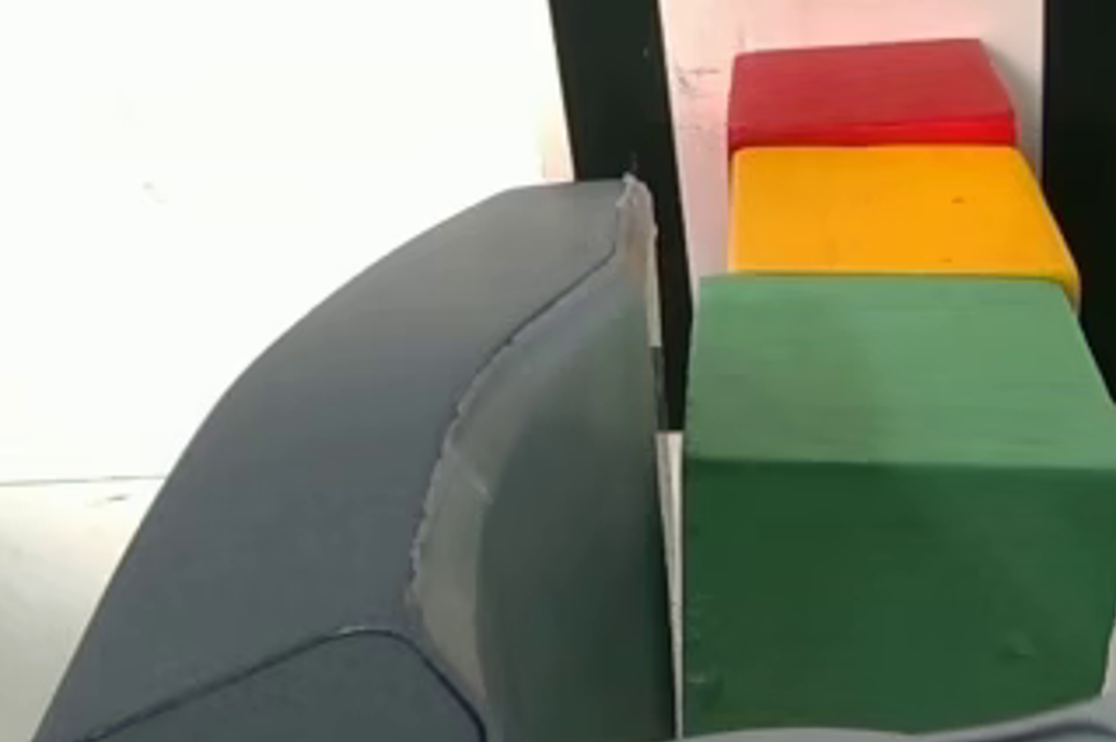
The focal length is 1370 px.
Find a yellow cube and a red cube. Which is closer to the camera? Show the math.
Yellow cube: at (942, 211), depth ≈ 16.9 cm
Red cube: at (841, 92), depth ≈ 20.2 cm
Compare the depths: 16.9 < 20.2
Closer to the camera: yellow cube
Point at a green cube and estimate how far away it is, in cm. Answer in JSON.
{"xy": [967, 477], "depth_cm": 12.2}
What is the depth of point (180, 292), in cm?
25.4
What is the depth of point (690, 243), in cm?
24.2
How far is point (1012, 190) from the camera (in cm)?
17.2
